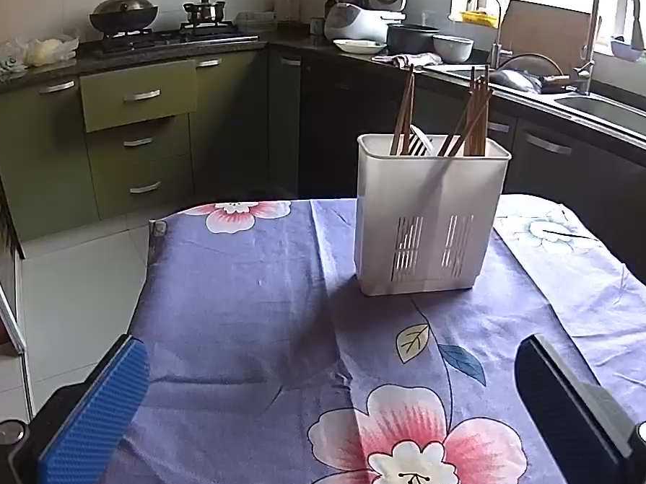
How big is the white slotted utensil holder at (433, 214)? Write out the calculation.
Physical span ≈ 16.5 cm
Opposite edges: (429, 290), (434, 135)
Apparent span = √((434 - 429)² + (290 - 135)²) = 155 px
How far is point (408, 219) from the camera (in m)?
0.42
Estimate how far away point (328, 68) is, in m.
1.62
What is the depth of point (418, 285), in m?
0.47
